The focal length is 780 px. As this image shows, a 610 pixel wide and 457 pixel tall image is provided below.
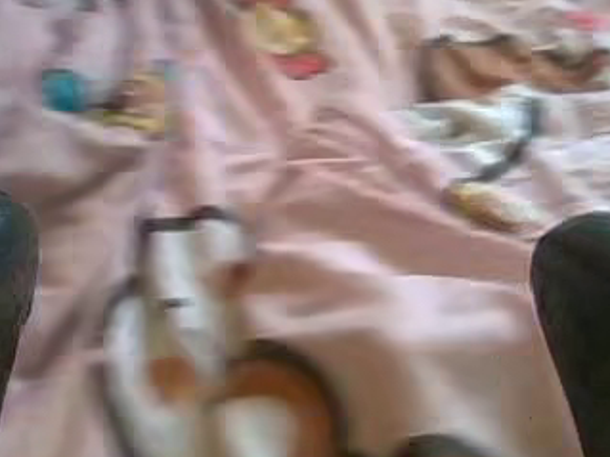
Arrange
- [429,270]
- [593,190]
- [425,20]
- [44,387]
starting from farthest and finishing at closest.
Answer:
[425,20] → [593,190] → [429,270] → [44,387]

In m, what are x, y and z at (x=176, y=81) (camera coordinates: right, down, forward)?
(-0.084, -0.096, 0.491)

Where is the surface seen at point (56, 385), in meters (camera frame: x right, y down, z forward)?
(-0.111, 0.070, 0.333)

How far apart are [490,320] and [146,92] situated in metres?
0.24

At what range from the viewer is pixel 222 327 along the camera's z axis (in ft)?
1.23

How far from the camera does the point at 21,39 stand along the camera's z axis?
433 millimetres

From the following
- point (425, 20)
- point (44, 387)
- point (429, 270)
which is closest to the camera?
point (44, 387)

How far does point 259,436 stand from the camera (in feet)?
1.05

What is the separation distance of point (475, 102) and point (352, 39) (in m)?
0.13

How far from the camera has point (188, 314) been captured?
1.243ft

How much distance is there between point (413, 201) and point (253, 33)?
254mm

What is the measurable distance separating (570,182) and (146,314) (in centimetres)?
27.9

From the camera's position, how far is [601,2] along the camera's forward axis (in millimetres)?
751

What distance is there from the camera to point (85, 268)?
1.224 feet

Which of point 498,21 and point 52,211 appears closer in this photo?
point 52,211

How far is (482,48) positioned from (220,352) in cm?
39.7

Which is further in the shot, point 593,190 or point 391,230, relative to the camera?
point 593,190

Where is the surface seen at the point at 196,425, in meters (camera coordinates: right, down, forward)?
(-0.049, 0.087, 0.337)

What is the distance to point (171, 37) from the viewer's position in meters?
0.54

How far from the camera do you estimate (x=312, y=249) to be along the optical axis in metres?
0.38

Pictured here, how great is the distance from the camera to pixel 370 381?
12.59 inches
